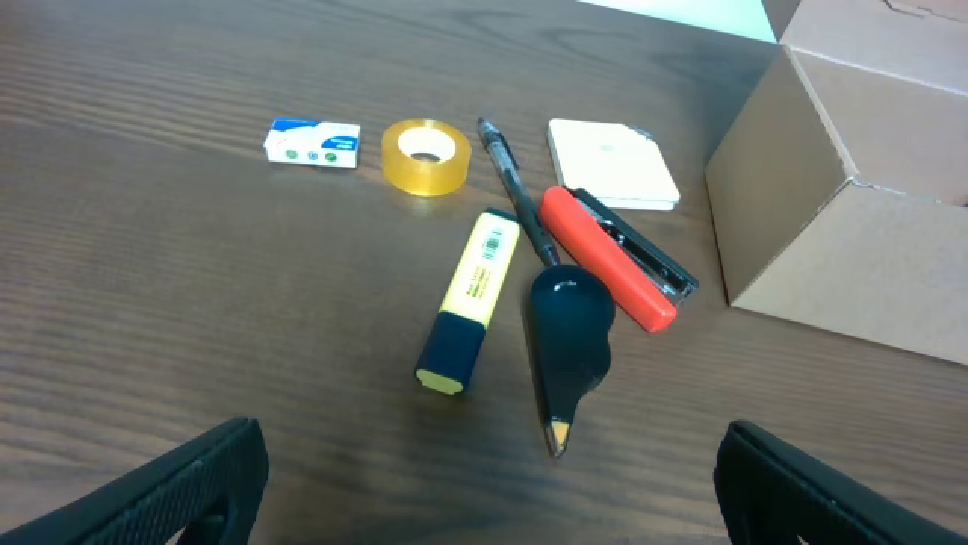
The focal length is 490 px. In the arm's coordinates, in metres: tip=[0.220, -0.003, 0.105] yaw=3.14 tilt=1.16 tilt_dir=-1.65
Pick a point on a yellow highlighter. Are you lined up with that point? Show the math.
Yellow highlighter: pixel (445, 365)
Going straight down, the gripper lands: below the picture
Error right in the picture ≈ 0.000 m
Error up in the picture ≈ 0.073 m
Picture right, in the arm's axes = (cos(yaw), sin(yaw)) = (cos(3.14), sin(3.14)) = (-1.000, 0.002)
Picture up, in the arm's axes = (-sin(yaw), cos(yaw)) = (-0.002, -1.000)
Move = error right × picture right + error up × picture up = 0.000 × (-1.000, 0.002) + 0.073 × (-0.002, -1.000) = (0.000, -0.073) m
Target = tip + move = (0.220, -0.003) + (0.000, -0.073) = (0.220, -0.076) m
Length of the move = √(0.000² + (-0.073)²) = 0.073 m
Lined up (within 0.02 m)? 0.073 ≥ 0.02, so no
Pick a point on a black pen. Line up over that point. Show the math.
Black pen: pixel (499, 150)
Going straight down, the gripper lands: below the picture
Error right in the picture ≈ 0.027 m
Error up in the picture ≈ 0.239 m
Picture right, in the arm's axes = (cos(yaw), sin(yaw)) = (cos(3.14), sin(3.14)) = (-1.000, 0.002)
Picture up, in the arm's axes = (-sin(yaw), cos(yaw)) = (-0.002, -1.000)
Move = error right × picture right + error up × picture up = 0.027 × (-1.000, 0.002) + 0.239 × (-0.002, -1.000) = (-0.027, -0.239) m
Target = tip + move = (0.220, -0.003) + (-0.027, -0.239) = (0.193, -0.242) m
Length of the move = √((-0.027)² + (-0.239)²) = 0.241 m
Lined up before moving (within 0.02 m)? 0.241 ≥ 0.02, so no
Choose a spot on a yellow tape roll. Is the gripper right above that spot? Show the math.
Yellow tape roll: pixel (425, 146)
Going straight down, the gripper lands: below the picture
Error right in the picture ≈ -0.022 m
Error up in the picture ≈ 0.227 m
Picture right, in the arm's axes = (cos(yaw), sin(yaw)) = (cos(3.14), sin(3.14)) = (-1.000, 0.002)
Picture up, in the arm's axes = (-sin(yaw), cos(yaw)) = (-0.002, -1.000)
Move = error right × picture right + error up × picture up = -0.022 × (-1.000, 0.002) + 0.227 × (-0.002, -1.000) = (0.022, -0.227) m
Target = tip + move = (0.220, -0.003) + (0.022, -0.227) = (0.242, -0.230) m
Length of the move = √(0.022² + (-0.227)²) = 0.228 m
Lined up (within 0.02 m)? 0.228 ≥ 0.02, so no
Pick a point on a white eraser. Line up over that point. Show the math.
White eraser: pixel (304, 141)
Going straight down, the gripper lands: below the picture
Error right in the picture ≈ -0.093 m
Error up in the picture ≈ 0.213 m
Picture right, in the arm's axes = (cos(yaw), sin(yaw)) = (cos(3.14), sin(3.14)) = (-1.000, 0.002)
Picture up, in the arm's axes = (-sin(yaw), cos(yaw)) = (-0.002, -1.000)
Move = error right × picture right + error up × picture up = -0.093 × (-1.000, 0.002) + 0.213 × (-0.002, -1.000) = (0.093, -0.213) m
Target = tip + move = (0.220, -0.003) + (0.093, -0.213) = (0.313, -0.216) m
Length of the move = √(0.093² + (-0.213)²) = 0.232 m
Lined up before moving (within 0.02 m)? 0.232 ≥ 0.02, so no
